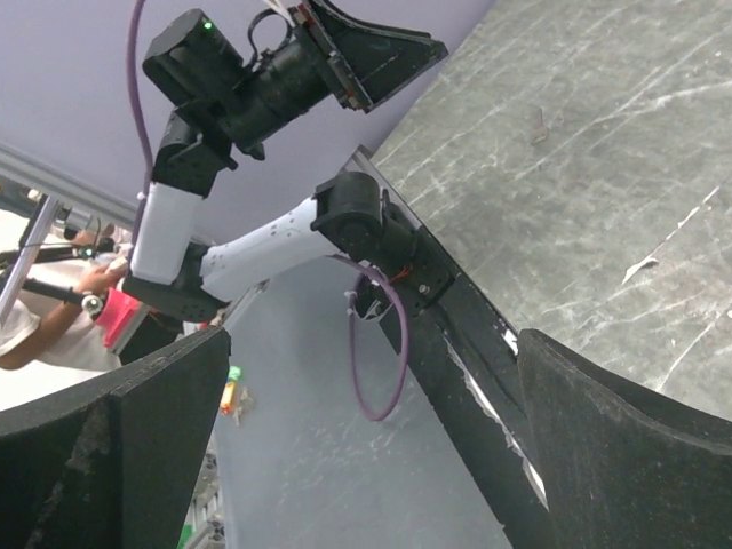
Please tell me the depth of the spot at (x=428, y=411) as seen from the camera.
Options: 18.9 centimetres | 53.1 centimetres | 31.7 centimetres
53.1 centimetres
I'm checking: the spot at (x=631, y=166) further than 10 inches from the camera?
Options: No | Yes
Yes
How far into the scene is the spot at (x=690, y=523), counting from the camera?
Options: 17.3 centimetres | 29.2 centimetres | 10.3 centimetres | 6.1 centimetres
6.1 centimetres
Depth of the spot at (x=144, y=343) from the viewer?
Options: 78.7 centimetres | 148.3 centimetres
148.3 centimetres
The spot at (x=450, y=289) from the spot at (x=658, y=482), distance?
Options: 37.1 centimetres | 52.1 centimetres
52.1 centimetres
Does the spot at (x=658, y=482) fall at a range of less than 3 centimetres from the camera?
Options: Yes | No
No
